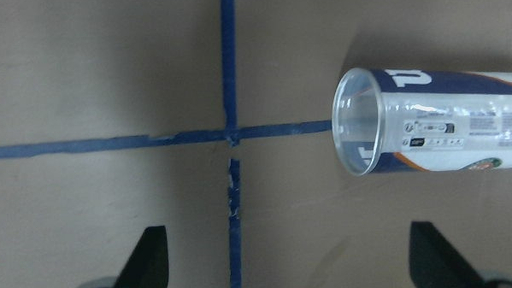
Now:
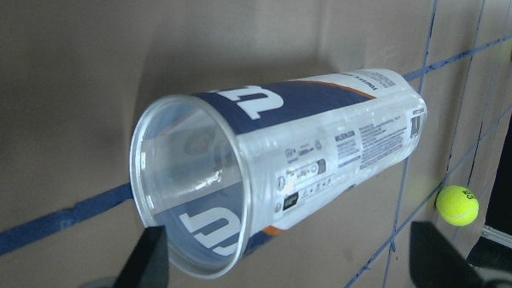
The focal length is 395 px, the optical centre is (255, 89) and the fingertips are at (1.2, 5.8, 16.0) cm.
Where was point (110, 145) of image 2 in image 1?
[323, 95]
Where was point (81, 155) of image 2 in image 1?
[305, 97]
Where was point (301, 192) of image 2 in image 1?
[427, 140]
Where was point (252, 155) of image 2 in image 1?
[389, 106]
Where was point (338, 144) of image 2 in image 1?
[471, 118]
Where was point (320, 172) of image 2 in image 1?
[448, 131]
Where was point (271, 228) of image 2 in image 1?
[401, 156]
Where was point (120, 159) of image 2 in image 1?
[328, 104]
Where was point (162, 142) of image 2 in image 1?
[355, 100]
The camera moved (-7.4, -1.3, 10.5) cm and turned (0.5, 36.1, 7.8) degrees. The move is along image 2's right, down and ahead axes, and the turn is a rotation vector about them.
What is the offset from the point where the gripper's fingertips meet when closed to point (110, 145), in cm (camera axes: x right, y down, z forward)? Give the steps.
Match in image 1: (323, 95)
Lens distortion: small
Without the rotation = (323, 95) rotated by (-0.5, -36.1, -7.8) degrees = (61, 108)
Shift in x = 61 - 110 = -49 px
Pixels from centre = 61 - 255 = -194 px
Depth = (focal length · move right - pixels from centre · move ahead) / shift = (395 · (-7.4) - (-194) · 10.5) / (-49) = (-2923 - (-2037)) / (-49) = -886 / (-49) = 18.1 cm
Right of the camera = (x - centre x) · depth / focal length = (110 - 255) · 18.1 / 395 = -6.6 cm
Down from the camera = (y - centre y) · depth / focal length = (145 - 89) · 18.1 / 395 = 2.6 cm
From the fingertips = (right, down, depth) - fingertips = (-6.6, 2.6, 18.1) - (1.2, 5.8, 16.0) = (-7.8, -3.2, 2.1) cm
Between the fingers? no
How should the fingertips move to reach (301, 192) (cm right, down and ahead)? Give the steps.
Match in image 1: (427, 140)
Lens distortion: small
Without the rotation = (427, 140) rotated by (-0.5, -36.1, -7.8) degrees = (173, 135)
Shift in x = 173 - 301 = -128 px
Pixels from centre = 173 - 255 = -82 px
Depth = (focal length · move right - pixels from centre · move ahead) / shift = (395 · (-7.4) - (-82) · 10.5) / (-128) = (-2923 - (-861)) / (-128) = -2062 / (-128) = 16.1 cm
Right of the camera = (x - centre x) · depth / focal length = (301 - 255) · 16.1 / 395 = 1.9 cm
Down from the camera = (y - centre y) · depth / focal length = (192 - 89) · 16.1 / 395 = 4.2 cm
From the fingertips = (right, down, depth) - fingertips = (1.9, 4.2, 16.1) - (1.2, 5.8, 16.0) = (0.7, -1.6, 0.1) cm
Between the fingers? maybe
